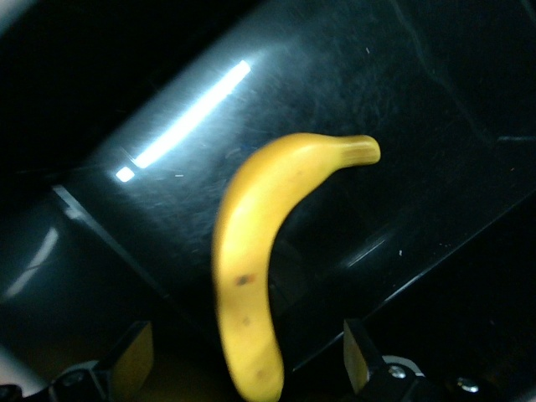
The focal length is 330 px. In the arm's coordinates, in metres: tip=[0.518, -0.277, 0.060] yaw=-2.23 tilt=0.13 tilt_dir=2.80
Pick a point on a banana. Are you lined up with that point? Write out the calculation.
Banana: at (251, 269)
Spot straight below the gripper: (251, 301)
Offset right in the picture ≈ 0.000 m
Offset up in the picture ≈ 0.019 m
Picture right, in the arm's axes = (cos(yaw), sin(yaw)) = (cos(-2.23), sin(-2.23)) = (-0.612, -0.790)
Picture up, in the arm's axes = (-sin(yaw), cos(yaw)) = (0.790, -0.612)
Move = offset right * picture right + offset up * picture up = 0.000 * (-0.612, -0.790) + 0.019 * (0.790, -0.612) = (0.015, -0.012) m
Goal = tip + move = (0.518, -0.277) + (0.015, -0.012) = (0.533, -0.289) m
Distance to move = sqrt(0.015^2 + (-0.012)^2) = 0.019 m
Lined up (within 0.02 m)? 0.019 < 0.02, so yes
